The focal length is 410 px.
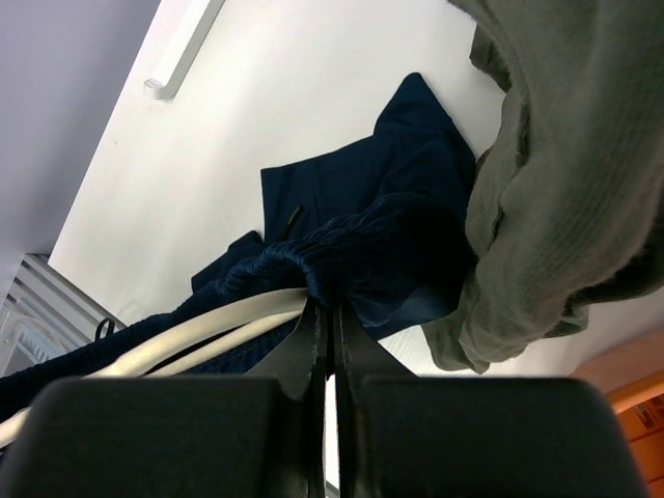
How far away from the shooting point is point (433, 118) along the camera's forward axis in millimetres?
419

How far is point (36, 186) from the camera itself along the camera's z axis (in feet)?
1.919

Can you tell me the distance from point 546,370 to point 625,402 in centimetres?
10.0

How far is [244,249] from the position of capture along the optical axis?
48.2 centimetres

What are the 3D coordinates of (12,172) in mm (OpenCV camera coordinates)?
(-442, -111, 550)

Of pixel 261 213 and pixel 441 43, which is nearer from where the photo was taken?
pixel 441 43

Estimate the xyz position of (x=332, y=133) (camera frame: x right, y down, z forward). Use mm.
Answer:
(-4, -137, 464)

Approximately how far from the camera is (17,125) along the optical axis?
52.5cm

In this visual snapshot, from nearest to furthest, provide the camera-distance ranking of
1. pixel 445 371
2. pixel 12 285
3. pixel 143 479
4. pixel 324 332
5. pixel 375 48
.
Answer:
pixel 143 479 → pixel 324 332 → pixel 445 371 → pixel 375 48 → pixel 12 285

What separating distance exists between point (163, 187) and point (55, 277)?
22.9 cm

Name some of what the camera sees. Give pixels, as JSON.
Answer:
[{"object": "navy shorts", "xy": [363, 222]}]

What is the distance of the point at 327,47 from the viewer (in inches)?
18.65

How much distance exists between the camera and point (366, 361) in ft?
0.284

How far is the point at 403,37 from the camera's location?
44.4 centimetres

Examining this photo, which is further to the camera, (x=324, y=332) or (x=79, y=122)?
(x=79, y=122)

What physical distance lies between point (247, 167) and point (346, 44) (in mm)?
185

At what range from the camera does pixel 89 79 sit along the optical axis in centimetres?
57.3

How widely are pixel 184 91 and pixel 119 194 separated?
169 mm
